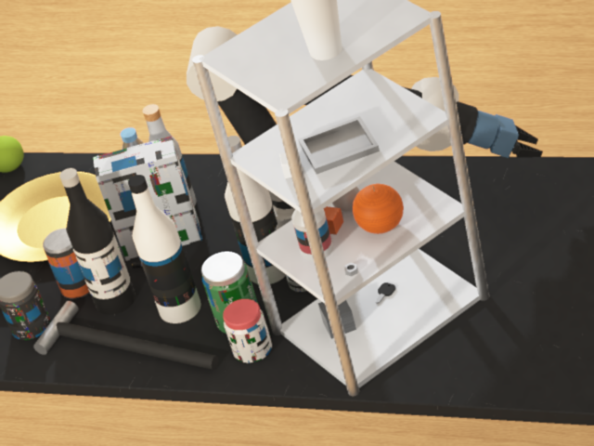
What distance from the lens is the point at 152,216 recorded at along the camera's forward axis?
2834 millimetres

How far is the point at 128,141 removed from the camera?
3.159m

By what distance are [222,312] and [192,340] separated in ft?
0.292

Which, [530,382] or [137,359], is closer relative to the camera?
[530,382]

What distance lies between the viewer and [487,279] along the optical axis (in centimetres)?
289.4

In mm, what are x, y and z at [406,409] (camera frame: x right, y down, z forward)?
(179, 302, 2727)

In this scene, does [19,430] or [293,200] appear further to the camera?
[19,430]

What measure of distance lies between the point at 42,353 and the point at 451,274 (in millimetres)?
736

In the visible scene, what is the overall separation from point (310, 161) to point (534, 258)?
534mm

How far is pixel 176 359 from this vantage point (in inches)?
113.28

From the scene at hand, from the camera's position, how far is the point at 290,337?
112.95 inches

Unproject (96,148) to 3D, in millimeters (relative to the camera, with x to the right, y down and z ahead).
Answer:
(-596, -221, 4977)

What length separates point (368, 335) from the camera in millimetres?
2835

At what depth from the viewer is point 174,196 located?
3.046 m

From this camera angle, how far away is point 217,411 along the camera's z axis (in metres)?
4.078

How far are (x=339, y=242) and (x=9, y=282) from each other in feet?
2.060

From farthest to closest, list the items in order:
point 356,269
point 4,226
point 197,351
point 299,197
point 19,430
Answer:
point 19,430, point 4,226, point 197,351, point 356,269, point 299,197

